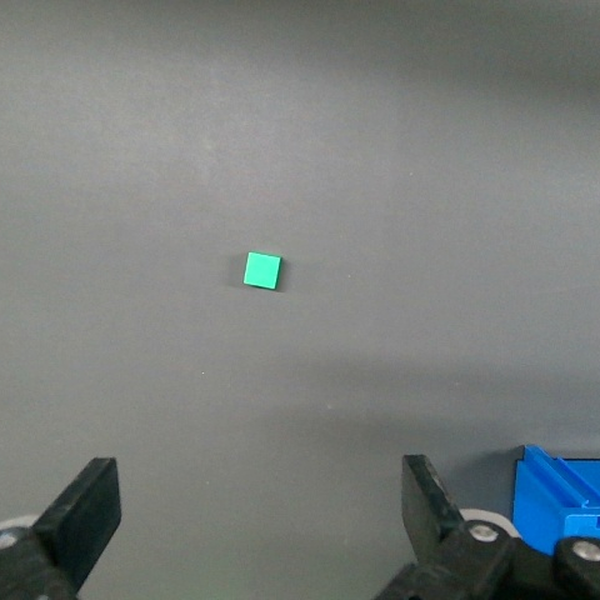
The green cube at pixel (263,270) doesn't move. Which way, right or left, does the blue bin at pixel (589,500) need to travel in the image to reach it?
Answer:
left
Is the green cube at pixel (263,270) located up or down from the blue bin at pixel (589,500), as seen in the picture?
Answer:
up
